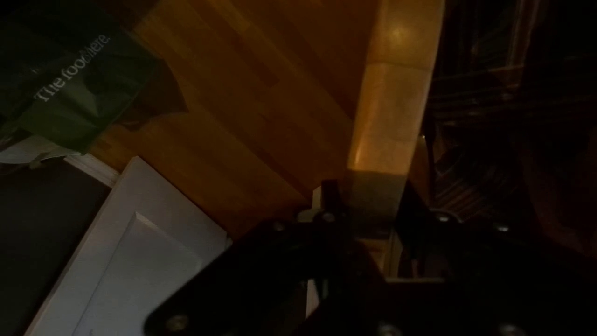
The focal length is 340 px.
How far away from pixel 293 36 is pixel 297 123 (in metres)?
0.32

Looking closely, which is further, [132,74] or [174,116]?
[174,116]

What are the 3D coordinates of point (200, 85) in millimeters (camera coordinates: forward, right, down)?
(1125, -334, -276)

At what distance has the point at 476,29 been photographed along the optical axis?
537 mm

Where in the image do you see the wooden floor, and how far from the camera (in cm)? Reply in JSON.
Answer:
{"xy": [251, 112], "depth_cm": 119.0}

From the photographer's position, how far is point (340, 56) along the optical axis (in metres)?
1.03

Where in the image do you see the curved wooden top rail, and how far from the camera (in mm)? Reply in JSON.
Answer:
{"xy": [392, 107], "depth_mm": 130}

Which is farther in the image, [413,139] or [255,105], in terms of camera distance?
[255,105]

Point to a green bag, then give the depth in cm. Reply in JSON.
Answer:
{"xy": [88, 88], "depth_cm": 85.0}

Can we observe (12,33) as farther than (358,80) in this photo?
No

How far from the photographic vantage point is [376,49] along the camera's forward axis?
13.3 cm

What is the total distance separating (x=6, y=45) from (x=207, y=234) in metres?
1.00

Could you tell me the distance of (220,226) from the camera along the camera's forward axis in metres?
1.65

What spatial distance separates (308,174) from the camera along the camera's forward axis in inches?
54.68

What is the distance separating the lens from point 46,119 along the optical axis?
2.547 feet

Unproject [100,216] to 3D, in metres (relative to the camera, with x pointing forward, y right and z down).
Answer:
(1.166, -0.685, 0.160)

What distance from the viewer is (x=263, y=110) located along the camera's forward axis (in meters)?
1.19

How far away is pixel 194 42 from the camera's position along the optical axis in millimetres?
1024

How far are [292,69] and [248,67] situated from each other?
139 millimetres

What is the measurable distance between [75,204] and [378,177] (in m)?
1.34
